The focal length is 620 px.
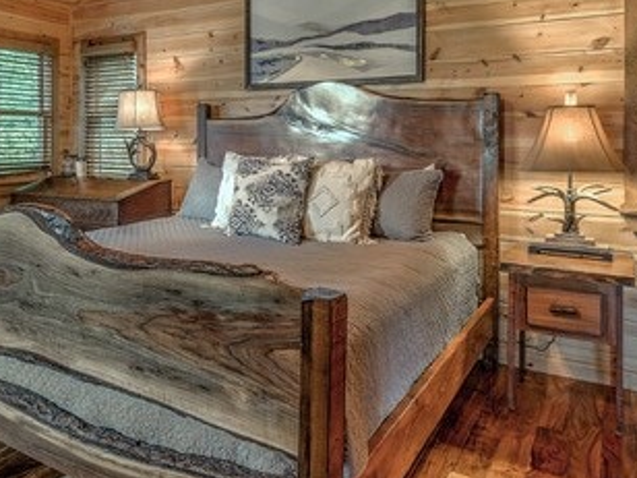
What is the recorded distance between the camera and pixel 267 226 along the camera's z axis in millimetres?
2926

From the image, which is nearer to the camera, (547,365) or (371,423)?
(371,423)

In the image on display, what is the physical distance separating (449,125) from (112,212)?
213cm

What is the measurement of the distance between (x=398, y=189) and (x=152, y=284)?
1.76m

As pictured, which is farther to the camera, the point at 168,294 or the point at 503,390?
the point at 503,390

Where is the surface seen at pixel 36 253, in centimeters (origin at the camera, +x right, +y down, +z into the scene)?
(-87, 4, 184)

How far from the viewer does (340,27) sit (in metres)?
3.65

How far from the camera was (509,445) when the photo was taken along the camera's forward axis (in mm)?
2567

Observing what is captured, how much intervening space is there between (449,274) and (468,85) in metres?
1.26

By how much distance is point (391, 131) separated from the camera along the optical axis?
343 cm

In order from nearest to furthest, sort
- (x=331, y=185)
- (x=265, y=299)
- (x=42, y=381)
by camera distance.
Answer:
(x=265, y=299)
(x=42, y=381)
(x=331, y=185)

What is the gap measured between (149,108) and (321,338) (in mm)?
3166

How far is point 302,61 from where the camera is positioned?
12.4 feet

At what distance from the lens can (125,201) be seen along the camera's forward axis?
3.87m

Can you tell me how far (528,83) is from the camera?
324 cm

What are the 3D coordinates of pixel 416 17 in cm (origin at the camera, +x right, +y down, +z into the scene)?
(54, -124, 343)

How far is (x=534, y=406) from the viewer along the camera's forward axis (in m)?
2.96

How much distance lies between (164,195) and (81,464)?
2697mm

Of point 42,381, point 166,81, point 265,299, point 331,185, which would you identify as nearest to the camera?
point 265,299

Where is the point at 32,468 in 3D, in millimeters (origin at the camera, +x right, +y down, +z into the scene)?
(-1045, 832, 2206)

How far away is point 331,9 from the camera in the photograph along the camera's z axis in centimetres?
366

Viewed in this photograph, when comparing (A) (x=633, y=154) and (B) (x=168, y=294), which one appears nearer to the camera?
(B) (x=168, y=294)

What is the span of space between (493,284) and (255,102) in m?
1.88
